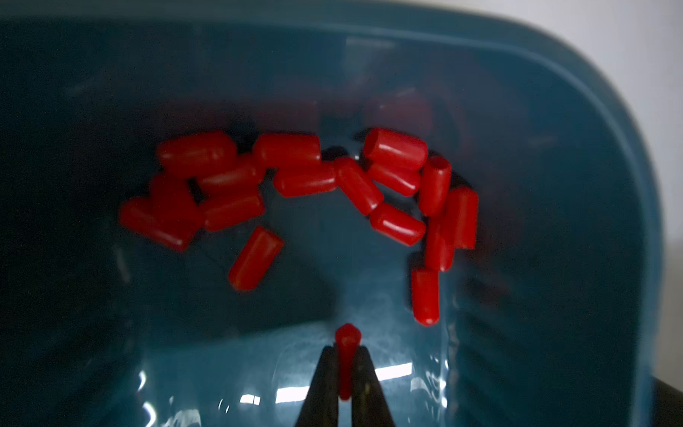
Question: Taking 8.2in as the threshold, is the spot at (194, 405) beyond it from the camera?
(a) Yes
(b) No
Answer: b

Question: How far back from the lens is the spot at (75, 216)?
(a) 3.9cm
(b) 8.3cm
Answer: b

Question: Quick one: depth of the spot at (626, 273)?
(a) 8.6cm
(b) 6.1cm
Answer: b

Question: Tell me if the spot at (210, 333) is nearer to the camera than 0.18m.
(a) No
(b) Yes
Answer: b

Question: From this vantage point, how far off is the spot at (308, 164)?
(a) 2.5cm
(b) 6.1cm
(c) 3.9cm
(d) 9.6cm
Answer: d

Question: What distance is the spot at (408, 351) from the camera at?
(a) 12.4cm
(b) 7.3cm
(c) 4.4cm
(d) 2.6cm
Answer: a

